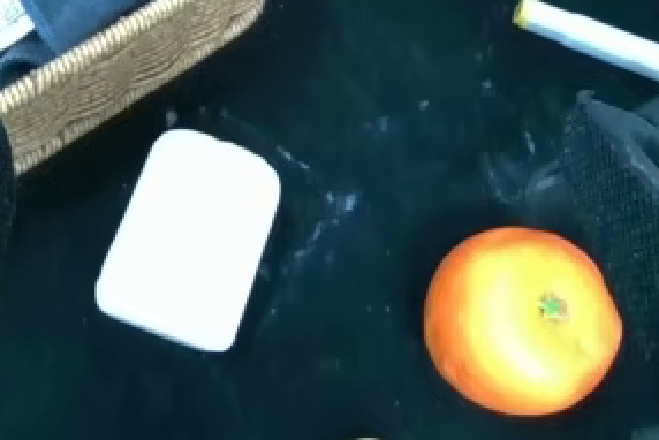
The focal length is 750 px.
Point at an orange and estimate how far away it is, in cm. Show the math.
Position in the image: (521, 309)
Opposite edges: (523, 229), (523, 413)
Apparent size = 413 − 229 = 184 px
True size ≈ 7.1 cm
Distance from the camera = focal length × true size / apparent size = 750 × 7.1 / 184 = 28.9 cm
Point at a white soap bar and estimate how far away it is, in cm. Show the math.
Position in the image: (178, 275)
Opposite edges: (158, 333), (223, 140)
Apparent size = √((223 − 158)² + (333 − 140)²) = 204 px
True size ≈ 8.5 cm
Distance from the camera = focal length × true size / apparent size = 750 × 8.5 / 204 = 31.2 cm
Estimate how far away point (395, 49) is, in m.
0.380
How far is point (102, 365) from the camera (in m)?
0.303
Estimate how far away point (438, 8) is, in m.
0.394
